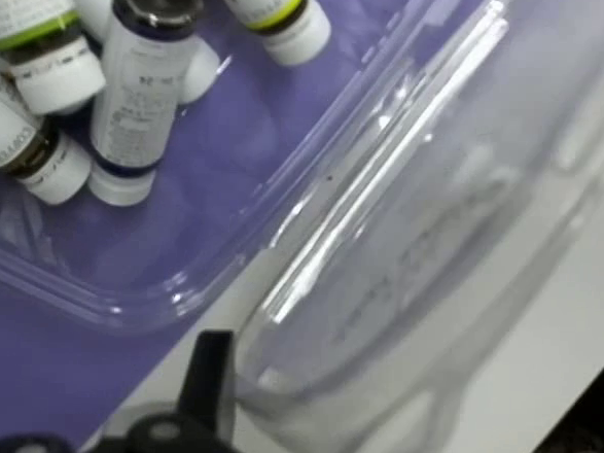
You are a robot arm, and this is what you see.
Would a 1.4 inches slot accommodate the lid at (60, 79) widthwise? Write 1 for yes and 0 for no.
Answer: 1
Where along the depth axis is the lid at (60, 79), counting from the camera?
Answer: Roughly 7.9 inches.
